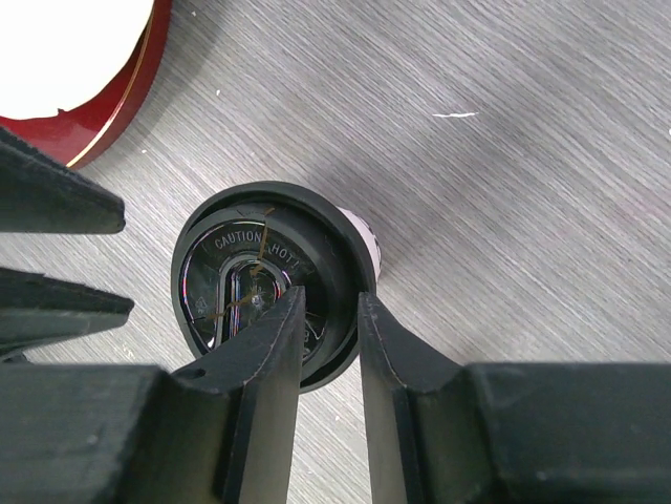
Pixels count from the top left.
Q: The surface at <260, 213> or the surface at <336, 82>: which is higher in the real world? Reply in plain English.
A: The surface at <260, 213> is higher.
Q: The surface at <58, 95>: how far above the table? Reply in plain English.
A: It's 4.3 cm up.
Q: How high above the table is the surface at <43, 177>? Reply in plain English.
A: It's 17.2 cm up.
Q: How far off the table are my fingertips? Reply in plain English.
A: The drop is 12.1 cm.
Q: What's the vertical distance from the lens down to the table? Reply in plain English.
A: It's 26.2 cm up.
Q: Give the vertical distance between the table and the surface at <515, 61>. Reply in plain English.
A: Its height is 0.0 cm.
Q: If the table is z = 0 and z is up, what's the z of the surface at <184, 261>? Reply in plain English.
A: It's 12.2 cm up.
